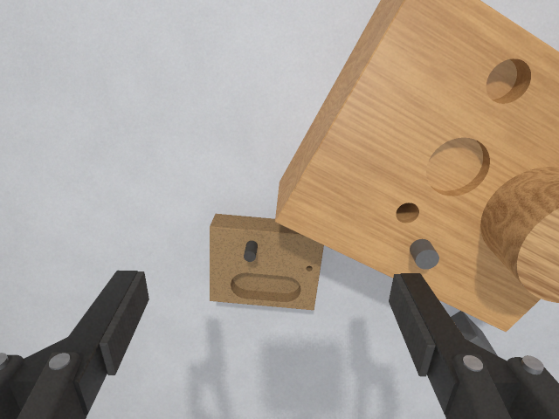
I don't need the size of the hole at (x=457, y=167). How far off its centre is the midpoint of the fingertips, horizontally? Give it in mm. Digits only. 85
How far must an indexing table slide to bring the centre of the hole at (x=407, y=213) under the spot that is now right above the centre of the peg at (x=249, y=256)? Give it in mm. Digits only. 90
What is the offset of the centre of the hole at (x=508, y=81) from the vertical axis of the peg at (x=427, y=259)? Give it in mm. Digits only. 82
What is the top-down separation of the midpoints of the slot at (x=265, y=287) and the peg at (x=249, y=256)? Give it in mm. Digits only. 33
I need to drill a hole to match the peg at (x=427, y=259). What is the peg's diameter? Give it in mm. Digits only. 11
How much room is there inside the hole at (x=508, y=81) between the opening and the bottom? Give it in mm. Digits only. 11
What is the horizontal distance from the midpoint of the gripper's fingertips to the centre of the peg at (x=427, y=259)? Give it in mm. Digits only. 73
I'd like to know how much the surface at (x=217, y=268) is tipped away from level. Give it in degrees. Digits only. 0
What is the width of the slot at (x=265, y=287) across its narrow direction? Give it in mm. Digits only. 21
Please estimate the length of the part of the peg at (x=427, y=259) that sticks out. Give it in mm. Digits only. 10
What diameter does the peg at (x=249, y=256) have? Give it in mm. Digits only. 7
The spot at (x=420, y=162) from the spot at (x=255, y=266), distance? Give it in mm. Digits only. 120
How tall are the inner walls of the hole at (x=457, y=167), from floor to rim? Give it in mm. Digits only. 7
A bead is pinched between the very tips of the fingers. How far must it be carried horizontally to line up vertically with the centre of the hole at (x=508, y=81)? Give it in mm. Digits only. 113
